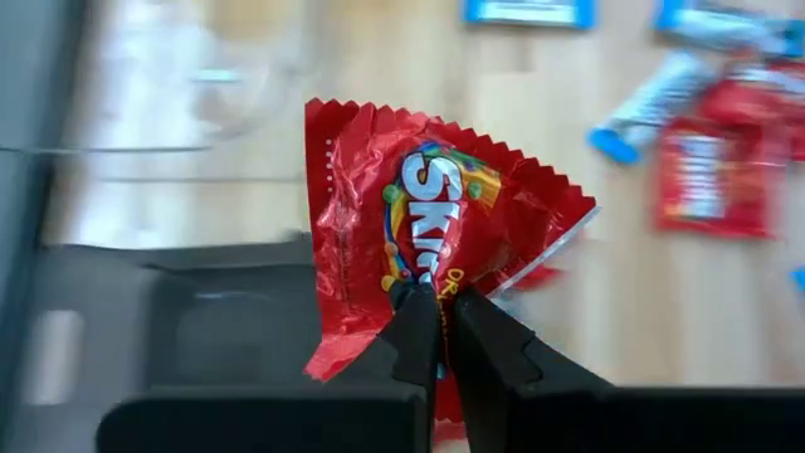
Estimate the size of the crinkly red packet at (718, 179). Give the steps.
True span ≈ 7.2 cm
Edges: (713, 233), (723, 128)
Span in the image = √((723 − 713)² + (233 − 128)²) = 105 px
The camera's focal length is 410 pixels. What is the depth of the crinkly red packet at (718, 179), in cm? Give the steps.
Distance = focal length × true span / span in the image = 410 × 7.2 / 105 = 28.1 cm
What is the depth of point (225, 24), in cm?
36.1
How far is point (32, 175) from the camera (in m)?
0.347
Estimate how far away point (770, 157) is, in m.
0.259
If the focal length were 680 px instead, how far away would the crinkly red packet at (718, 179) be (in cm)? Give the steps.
Distance = focal length × true span / span in the image = 680 × 7.2 / 105 = 46.6 cm
